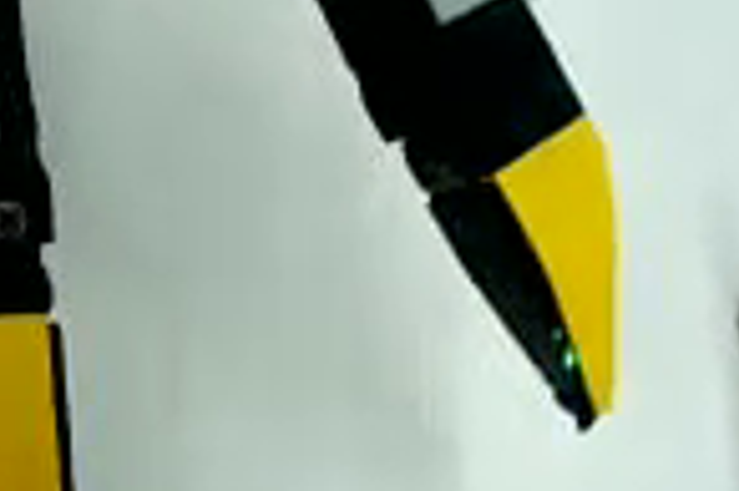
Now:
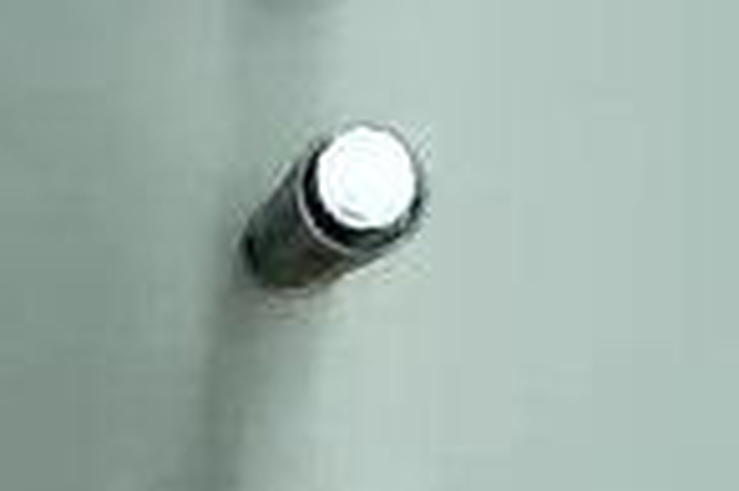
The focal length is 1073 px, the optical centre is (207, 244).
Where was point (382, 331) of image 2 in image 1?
out of view
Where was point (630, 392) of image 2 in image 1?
out of view
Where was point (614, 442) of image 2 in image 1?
out of view
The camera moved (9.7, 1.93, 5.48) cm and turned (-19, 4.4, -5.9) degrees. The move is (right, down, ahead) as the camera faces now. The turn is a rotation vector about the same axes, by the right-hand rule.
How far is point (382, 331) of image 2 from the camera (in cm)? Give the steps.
Match in image 1: out of view, so can't triangulate
Estimated depth ≈ 17.7 cm
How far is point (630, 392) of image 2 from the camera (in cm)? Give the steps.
Match in image 1: out of view, so can't triangulate
Estimated depth ≈ 17.8 cm
